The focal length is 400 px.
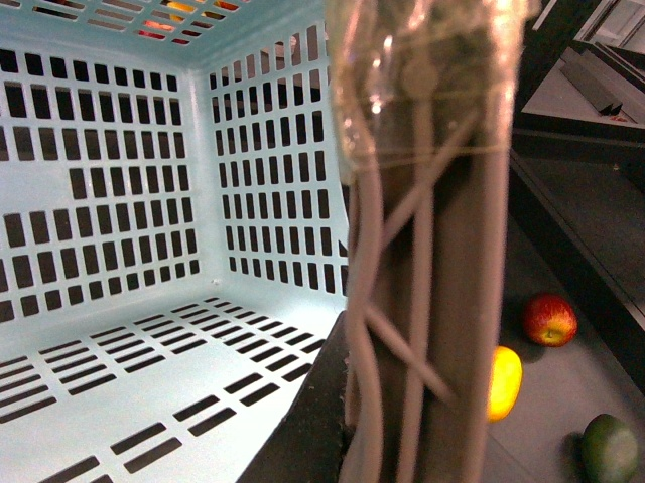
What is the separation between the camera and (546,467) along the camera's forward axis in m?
0.50

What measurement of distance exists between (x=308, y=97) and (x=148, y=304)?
8.00 inches

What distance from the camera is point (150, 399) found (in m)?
0.22

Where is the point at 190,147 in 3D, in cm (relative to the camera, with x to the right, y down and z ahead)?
(-10.8, -8.2, 33.2)

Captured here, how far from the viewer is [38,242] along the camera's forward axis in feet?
0.91

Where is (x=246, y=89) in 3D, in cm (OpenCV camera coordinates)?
(-5.8, -12.1, 30.6)

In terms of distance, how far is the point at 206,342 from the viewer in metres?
0.28

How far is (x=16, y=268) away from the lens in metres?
0.27

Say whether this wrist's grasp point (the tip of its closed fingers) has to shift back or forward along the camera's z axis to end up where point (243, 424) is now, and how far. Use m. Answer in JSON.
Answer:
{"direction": "forward", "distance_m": 0.101}

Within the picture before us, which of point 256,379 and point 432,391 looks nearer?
point 432,391

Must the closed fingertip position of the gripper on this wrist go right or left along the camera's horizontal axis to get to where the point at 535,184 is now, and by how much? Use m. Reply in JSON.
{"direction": "right", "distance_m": 0.446}

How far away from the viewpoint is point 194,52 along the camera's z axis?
302mm

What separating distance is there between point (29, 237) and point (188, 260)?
11.5 centimetres

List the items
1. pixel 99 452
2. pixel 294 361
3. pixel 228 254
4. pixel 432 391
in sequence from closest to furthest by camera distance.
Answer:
pixel 432 391 → pixel 99 452 → pixel 294 361 → pixel 228 254

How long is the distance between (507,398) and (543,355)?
196 millimetres

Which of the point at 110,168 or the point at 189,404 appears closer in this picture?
the point at 189,404

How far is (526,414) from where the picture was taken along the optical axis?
1.803 ft

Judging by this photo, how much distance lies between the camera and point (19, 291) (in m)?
0.27

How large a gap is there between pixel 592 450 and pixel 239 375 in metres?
0.50

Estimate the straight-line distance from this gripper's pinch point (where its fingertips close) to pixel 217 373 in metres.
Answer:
0.17

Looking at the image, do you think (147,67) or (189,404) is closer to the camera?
(189,404)

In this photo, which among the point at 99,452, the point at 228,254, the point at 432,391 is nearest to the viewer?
the point at 432,391

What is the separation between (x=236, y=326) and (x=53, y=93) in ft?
0.65

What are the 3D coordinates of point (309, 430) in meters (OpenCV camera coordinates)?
(-0.002, 0.030, 0.065)

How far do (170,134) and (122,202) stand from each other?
0.219 ft

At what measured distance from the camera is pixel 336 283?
0.962 ft

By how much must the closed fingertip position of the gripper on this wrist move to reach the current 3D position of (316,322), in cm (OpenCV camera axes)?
(-1.4, 3.7, 19.6)
